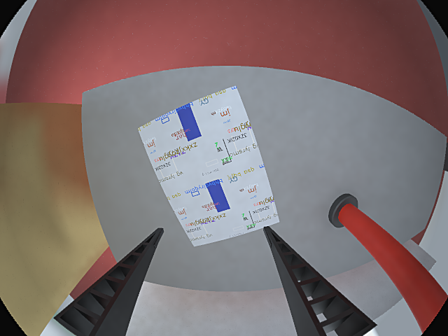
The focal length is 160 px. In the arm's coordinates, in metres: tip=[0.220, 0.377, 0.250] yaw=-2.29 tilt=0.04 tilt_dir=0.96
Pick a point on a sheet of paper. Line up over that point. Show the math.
Sheet of paper: at (211, 168)
Where the gripper would land: (220, 177)
Gap right in the image ≈ -0.017 m
Gap up in the image ≈ 0.017 m
Image right, in the arm's axes = (cos(yaw), sin(yaw)) = (cos(-2.29), sin(-2.29)) = (-0.659, -0.752)
Image up, in the arm's axes = (-sin(yaw), cos(yaw)) = (0.752, -0.659)
Move = gap right × image right + gap up × image up = -0.017 × (-0.659, -0.752) + 0.017 × (0.752, -0.659) = (0.024, 0.002) m
Goal = tip + move = (0.220, 0.377) + (0.024, 0.002) = (0.244, 0.379) m
Distance to move = √(0.024² + 0.002²) = 0.024 m
Already lined up (within 0.02 m)? 0.024 ≥ 0.02, so no
